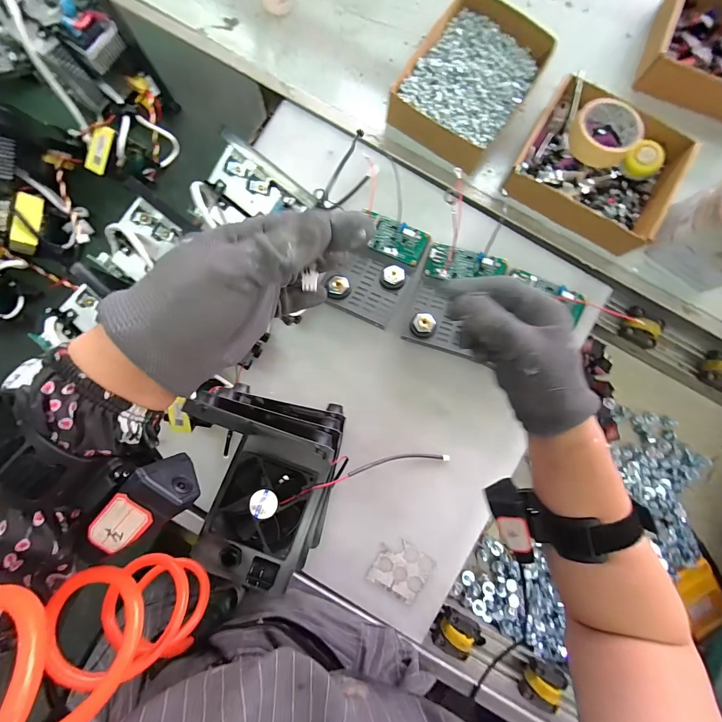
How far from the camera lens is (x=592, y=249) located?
20.51 inches

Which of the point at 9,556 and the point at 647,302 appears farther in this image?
the point at 647,302

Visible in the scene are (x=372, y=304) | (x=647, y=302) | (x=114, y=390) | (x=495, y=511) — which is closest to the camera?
(x=114, y=390)

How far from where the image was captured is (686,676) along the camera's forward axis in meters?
0.241

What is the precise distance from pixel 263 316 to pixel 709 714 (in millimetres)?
399

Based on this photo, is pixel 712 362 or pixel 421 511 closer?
pixel 421 511

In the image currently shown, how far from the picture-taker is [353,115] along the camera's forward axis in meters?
0.550

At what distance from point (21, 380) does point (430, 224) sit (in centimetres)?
49.7

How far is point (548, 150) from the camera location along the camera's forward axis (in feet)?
1.788

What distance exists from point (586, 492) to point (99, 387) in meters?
0.322

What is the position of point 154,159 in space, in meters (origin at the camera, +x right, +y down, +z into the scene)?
(-0.307, -0.299, 0.508)

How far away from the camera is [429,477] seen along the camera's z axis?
506 millimetres

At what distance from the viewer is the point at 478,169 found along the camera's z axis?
21.89 inches

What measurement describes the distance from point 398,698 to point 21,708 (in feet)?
0.768

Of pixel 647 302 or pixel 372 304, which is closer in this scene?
pixel 372 304

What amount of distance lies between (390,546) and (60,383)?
455 millimetres

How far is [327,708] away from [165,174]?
2.131 ft

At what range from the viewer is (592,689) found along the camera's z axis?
0.251 m

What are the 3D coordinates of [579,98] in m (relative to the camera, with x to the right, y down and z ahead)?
(0.324, -0.389, 0.505)

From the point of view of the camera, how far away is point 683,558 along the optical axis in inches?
22.47

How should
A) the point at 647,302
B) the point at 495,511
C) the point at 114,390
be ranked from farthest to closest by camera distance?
the point at 647,302
the point at 495,511
the point at 114,390

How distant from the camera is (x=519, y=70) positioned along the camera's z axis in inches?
20.71

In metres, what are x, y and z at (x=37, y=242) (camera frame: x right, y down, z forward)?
(-0.430, -0.157, 0.453)
